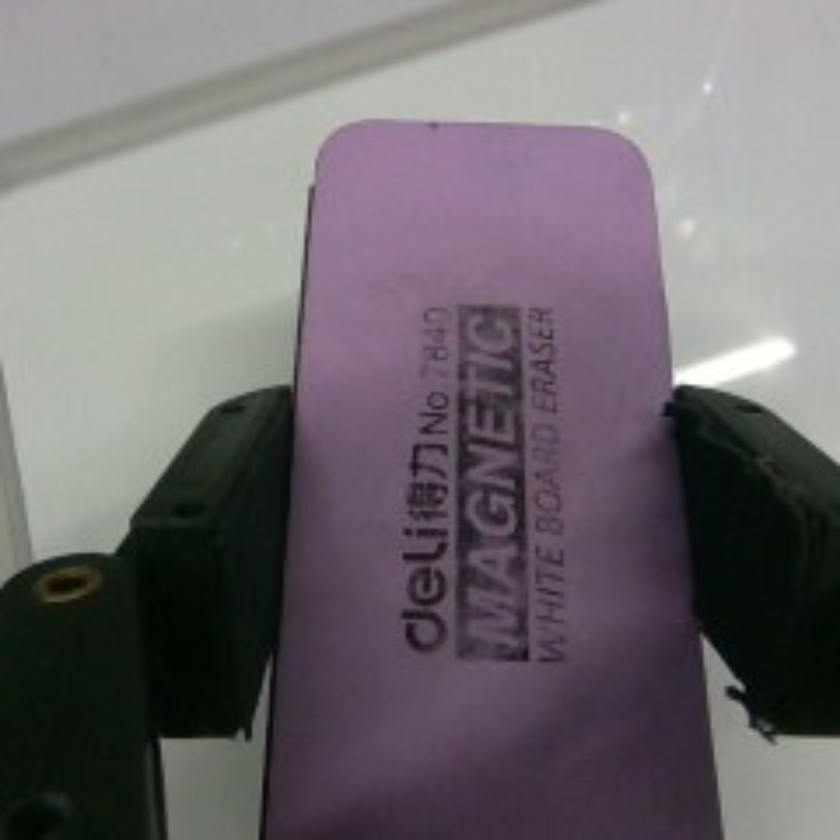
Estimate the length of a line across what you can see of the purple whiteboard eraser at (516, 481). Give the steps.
True size: about 4.4 cm
Opposite edges: (295, 481), (677, 481)
Apparent size = 677 - 295 = 382 px
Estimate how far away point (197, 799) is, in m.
0.143
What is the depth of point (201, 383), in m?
0.179
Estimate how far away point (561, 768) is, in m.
0.076
